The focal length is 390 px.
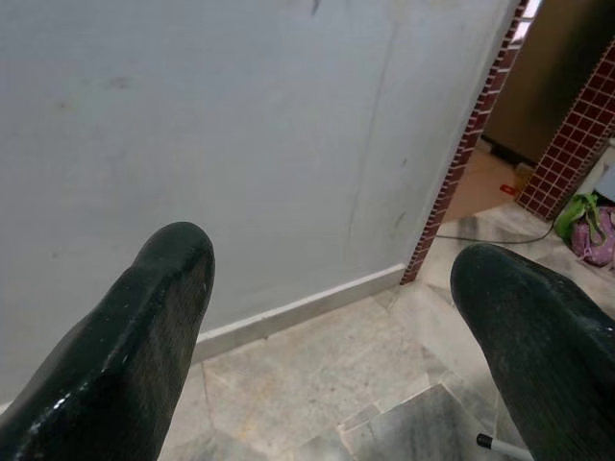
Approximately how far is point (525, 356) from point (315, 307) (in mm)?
1036

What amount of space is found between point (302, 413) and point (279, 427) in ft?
0.20

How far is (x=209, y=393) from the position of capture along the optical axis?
2.971 ft

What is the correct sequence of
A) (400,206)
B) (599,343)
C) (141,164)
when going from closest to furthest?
1. (599,343)
2. (141,164)
3. (400,206)

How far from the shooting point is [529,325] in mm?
73

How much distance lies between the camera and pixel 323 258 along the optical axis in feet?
3.29

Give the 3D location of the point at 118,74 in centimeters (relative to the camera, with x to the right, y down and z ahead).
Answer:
(-25.6, -20.9, 51.5)

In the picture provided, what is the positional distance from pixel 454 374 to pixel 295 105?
81.4cm

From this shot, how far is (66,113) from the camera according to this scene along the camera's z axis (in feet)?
1.67

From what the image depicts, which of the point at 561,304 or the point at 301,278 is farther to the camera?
the point at 301,278

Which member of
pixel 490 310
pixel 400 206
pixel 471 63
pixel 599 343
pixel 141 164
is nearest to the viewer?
pixel 599 343

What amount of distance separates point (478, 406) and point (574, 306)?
1077mm

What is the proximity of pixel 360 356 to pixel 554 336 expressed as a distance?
40.56 inches

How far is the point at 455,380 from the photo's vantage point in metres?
1.03

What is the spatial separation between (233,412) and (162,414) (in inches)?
35.63

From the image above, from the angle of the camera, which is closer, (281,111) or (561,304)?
(561,304)

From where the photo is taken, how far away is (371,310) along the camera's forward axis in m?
1.17

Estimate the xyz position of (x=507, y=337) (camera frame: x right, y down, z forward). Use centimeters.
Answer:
(4.0, 2.2, 8.0)

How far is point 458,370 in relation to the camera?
1056mm

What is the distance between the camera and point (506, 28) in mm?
829

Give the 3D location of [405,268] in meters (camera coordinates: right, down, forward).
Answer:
(0.298, 0.117, 1.243)

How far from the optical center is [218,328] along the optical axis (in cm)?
94.3
